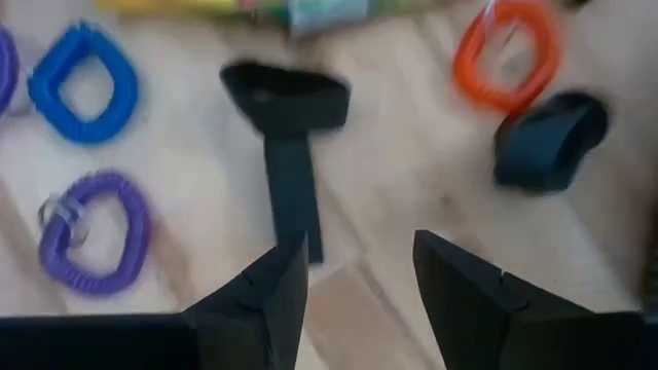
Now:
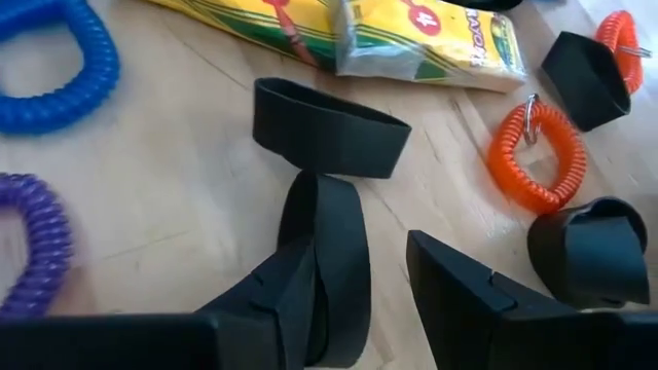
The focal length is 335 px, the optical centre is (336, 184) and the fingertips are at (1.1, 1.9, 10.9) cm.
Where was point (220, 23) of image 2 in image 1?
[198, 14]
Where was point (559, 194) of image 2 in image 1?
[523, 94]
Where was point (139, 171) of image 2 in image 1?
[171, 152]
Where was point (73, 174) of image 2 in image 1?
[134, 163]
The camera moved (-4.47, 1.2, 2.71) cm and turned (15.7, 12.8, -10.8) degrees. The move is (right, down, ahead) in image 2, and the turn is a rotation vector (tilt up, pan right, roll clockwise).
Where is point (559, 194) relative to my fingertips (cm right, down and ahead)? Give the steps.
Match in image 1: (523, 94)
Lens distortion: small
With the camera's turn undone = (523, 94) rotated by (-15.7, -12.8, 10.8) degrees = (435, 217)
Shift in x = 435 - 559 = -124 px
Pixels from centre = 435 - 336 = 99 px
Depth = (focal length * move right - pixels from centre * move ahead) / shift = (335 * (-4.47) - 99 * 2.71) / (-124) = (-1497.45 - 268.29) / (-124) = -1765.74 / (-124) = 14.2 cm
Right of the camera: about 9.6 cm
Down from the camera: about 0.5 cm
Offset = (right, down, depth) - fingertips = (9.6, 0.5, 14.2) - (1.1, 1.9, 10.9) = (8.5, -1.4, 3.3) cm
Between the fingers? no
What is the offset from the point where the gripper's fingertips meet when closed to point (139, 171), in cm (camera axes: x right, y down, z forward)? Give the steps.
Match in image 1: (171, 152)
Lens distortion: small
With the camera's turn undone = (171, 152) rotated by (-15.7, -12.8, 10.8) degrees = (67, 203)
Shift in x = 67 - 139 = -72 px
Pixels from centre = 67 - 336 = -269 px
Depth = (focal length * move right - pixels from centre * move ahead) / shift = (335 * (-4.47) - (-269) * 2.71) / (-72) = (-1497.45 - (-728.99)) / (-72) = -768.46 / (-72) = 10.7 cm
Right of the camera = (x - centre x) * depth / focal length = (139 - 336) * 10.7 / 335 = -6.3 cm
Down from the camera = (y - centre y) * depth / focal length = (171 - 184) * 10.7 / 335 = -0.4 cm
Offset = (right, down, depth) - fingertips = (-6.3, -0.4, 10.7) - (1.1, 1.9, 10.9) = (-7.4, -2.3, -0.2) cm
Between the fingers? no
